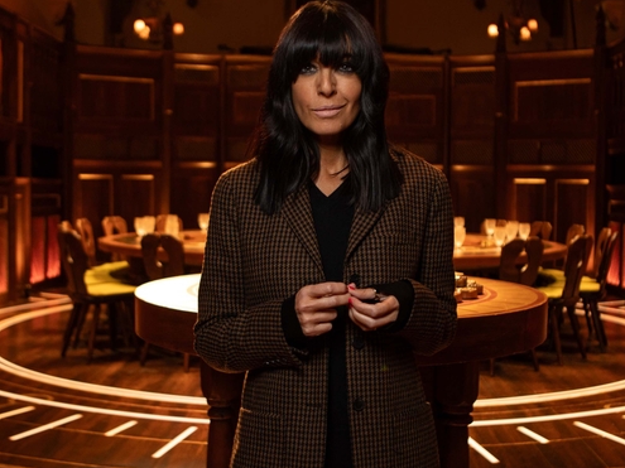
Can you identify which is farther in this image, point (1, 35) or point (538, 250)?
point (1, 35)

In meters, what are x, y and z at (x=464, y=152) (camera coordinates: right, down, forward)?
(1.83, -0.99, 10.38)

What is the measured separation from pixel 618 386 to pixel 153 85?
677 centimetres

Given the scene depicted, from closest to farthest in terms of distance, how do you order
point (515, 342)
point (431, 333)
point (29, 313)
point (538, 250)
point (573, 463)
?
point (431, 333)
point (515, 342)
point (573, 463)
point (538, 250)
point (29, 313)

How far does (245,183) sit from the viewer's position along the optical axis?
1461mm

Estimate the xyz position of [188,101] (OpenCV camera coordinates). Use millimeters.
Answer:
(-1472, -1578, 10303)

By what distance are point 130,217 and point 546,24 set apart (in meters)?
6.91

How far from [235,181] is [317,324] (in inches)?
12.5

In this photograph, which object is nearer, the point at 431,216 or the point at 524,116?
the point at 431,216

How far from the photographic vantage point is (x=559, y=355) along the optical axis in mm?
5788

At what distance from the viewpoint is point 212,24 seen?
12598 mm

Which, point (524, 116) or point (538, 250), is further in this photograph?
point (524, 116)

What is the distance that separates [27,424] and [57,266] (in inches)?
232

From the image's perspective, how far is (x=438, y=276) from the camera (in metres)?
1.48

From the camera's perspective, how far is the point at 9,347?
6.16 metres

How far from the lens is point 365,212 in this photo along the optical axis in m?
1.41

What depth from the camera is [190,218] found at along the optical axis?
10.4 meters

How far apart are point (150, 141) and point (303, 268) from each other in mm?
9103

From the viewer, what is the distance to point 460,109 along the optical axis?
10308 millimetres

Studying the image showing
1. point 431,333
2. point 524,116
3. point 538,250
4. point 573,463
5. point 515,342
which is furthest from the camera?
point 524,116

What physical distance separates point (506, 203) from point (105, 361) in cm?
583

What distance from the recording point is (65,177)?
9.80m

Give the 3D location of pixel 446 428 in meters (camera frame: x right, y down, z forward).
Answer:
(0.36, 0.52, 2.32)
